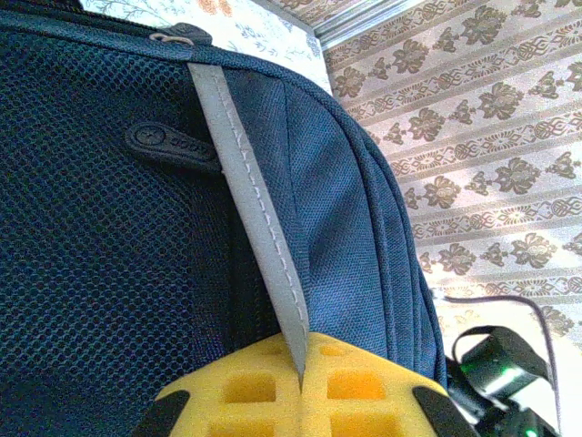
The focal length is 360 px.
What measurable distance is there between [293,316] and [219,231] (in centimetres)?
4.3

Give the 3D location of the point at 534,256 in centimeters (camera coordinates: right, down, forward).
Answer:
(44.6, 6.9, 65.1)

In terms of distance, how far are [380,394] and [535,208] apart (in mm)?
714

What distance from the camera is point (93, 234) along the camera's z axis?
0.098 metres

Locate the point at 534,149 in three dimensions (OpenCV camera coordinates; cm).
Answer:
(42.9, -12.4, 62.7)

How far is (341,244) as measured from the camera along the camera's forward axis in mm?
119

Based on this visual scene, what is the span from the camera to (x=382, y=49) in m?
0.742

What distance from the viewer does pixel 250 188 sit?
8.8cm

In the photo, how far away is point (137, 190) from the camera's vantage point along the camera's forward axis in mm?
103

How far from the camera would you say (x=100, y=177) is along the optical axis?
102 mm

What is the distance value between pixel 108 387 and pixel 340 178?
0.308ft

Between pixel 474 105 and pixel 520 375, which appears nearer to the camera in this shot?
pixel 520 375

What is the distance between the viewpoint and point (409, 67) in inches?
28.26

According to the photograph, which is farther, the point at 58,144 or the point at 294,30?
the point at 294,30

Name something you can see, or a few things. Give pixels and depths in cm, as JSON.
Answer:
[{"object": "student bag", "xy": [91, 272], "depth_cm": 9.6}]

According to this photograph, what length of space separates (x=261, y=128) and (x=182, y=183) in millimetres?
29

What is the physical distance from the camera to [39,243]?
0.300 ft

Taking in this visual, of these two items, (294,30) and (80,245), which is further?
(294,30)
